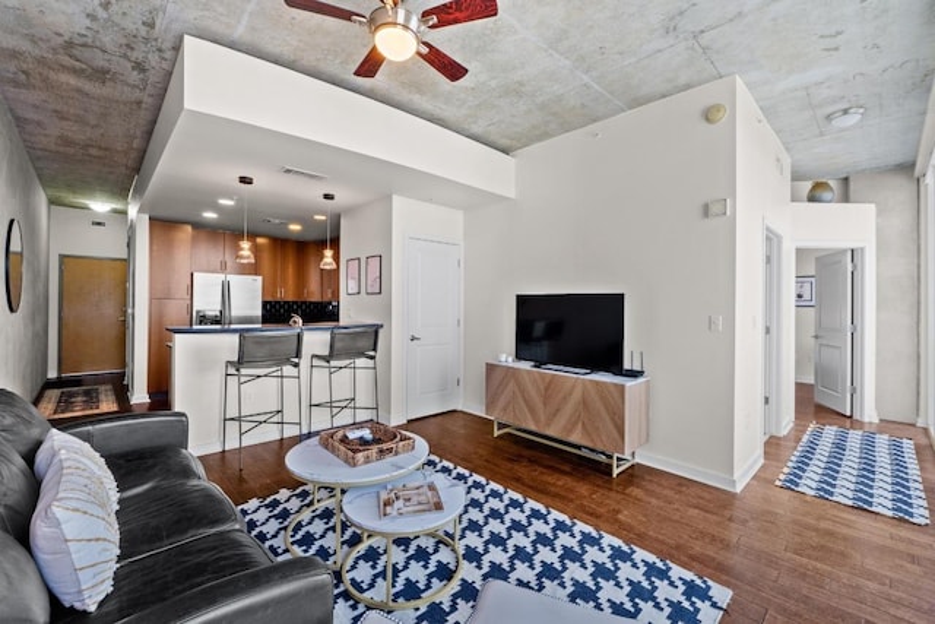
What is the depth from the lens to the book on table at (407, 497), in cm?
196.8
